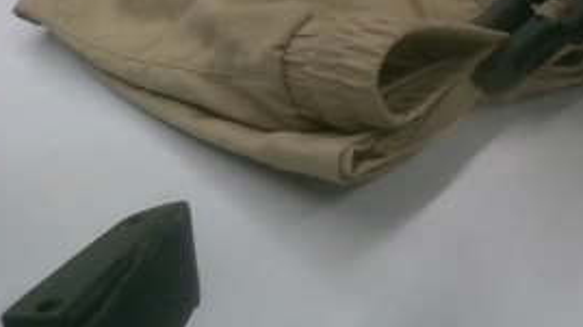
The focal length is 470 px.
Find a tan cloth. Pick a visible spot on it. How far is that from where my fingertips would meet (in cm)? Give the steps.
Where the fingertips would meet: pixel (402, 221), depth ≈ 11.4 cm
Tan cloth: pixel (300, 46), depth ≈ 18.5 cm
Forward = object depth - fingertip depth = 18.5 - 11.4 = 7.1 cm
Right of the fingertips ≈ -3.4 cm
Down from the fingertips ≈ -6.4 cm
Straight-line distance = √(forward² + right² + down²) = √(7.1² + (-3.4)² + (-6.4)²) = 10.1 cm
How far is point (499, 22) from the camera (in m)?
0.219
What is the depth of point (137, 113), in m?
0.228
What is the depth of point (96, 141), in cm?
21.2
